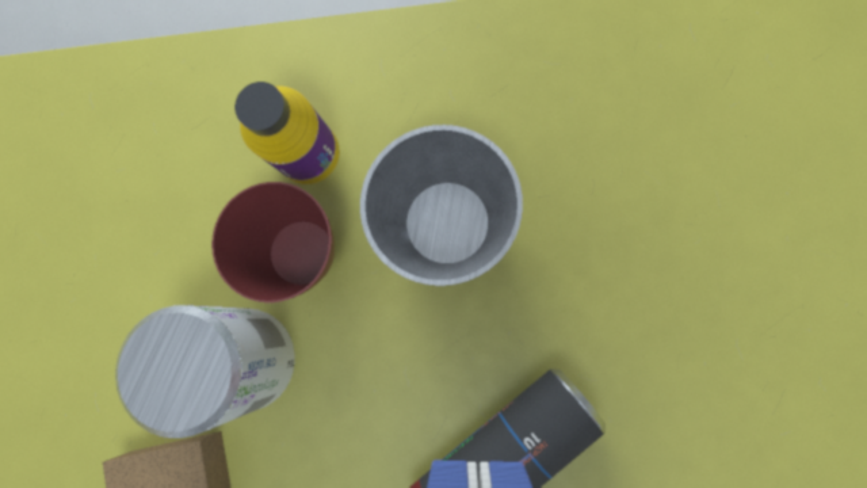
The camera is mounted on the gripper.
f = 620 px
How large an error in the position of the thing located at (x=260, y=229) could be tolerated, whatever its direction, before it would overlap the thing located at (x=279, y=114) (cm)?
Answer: 1.4
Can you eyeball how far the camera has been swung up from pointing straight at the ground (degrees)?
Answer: 8
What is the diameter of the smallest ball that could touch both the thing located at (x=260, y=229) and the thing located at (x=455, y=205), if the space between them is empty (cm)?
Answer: 2.3
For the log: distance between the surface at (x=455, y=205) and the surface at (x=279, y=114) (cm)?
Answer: 14.7
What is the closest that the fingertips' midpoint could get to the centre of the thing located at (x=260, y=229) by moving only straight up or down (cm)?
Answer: 15.9
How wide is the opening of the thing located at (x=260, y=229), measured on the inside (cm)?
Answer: 7.5
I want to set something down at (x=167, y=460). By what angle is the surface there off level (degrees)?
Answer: 0
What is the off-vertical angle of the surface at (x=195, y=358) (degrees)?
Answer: 90
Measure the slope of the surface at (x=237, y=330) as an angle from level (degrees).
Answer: 90
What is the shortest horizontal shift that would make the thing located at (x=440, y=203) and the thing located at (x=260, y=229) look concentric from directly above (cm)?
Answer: 11.1
